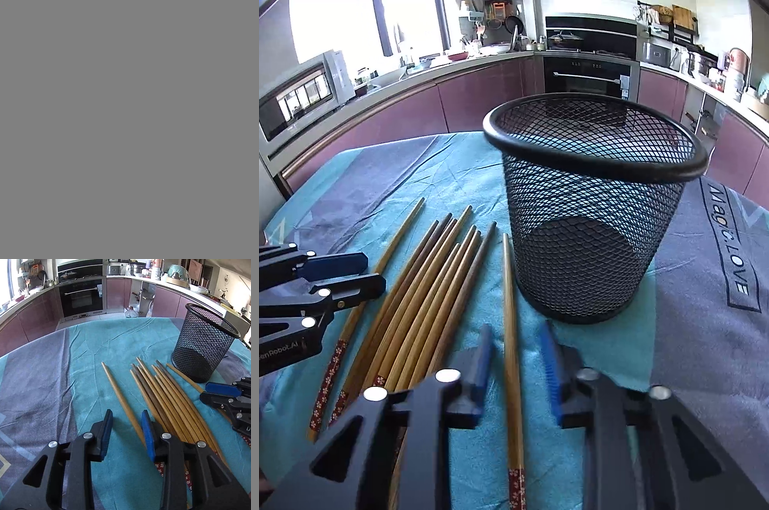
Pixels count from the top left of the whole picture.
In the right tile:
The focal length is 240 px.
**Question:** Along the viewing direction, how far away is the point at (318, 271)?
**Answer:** 12.7 cm

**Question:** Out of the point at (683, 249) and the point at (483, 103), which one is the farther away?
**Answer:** The point at (483, 103)

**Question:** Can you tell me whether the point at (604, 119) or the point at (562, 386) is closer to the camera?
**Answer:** The point at (562, 386)

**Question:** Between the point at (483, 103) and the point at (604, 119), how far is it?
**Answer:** 129.9 cm

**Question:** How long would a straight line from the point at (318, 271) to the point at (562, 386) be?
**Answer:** 16.6 cm

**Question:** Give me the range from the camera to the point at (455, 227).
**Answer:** 16.7 cm

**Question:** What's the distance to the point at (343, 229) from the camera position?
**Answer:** 19.2 cm

